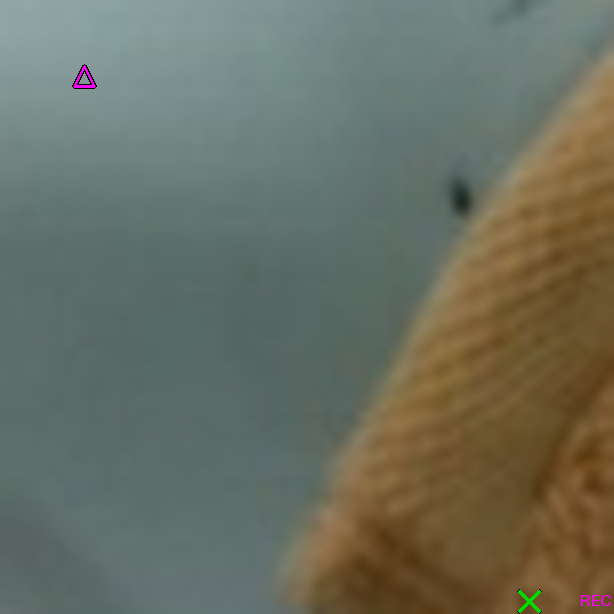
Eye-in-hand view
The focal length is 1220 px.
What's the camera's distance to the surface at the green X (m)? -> about 0.076 metres
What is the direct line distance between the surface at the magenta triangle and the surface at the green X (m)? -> about 0.043 metres
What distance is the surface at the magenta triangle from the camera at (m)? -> about 0.077 metres
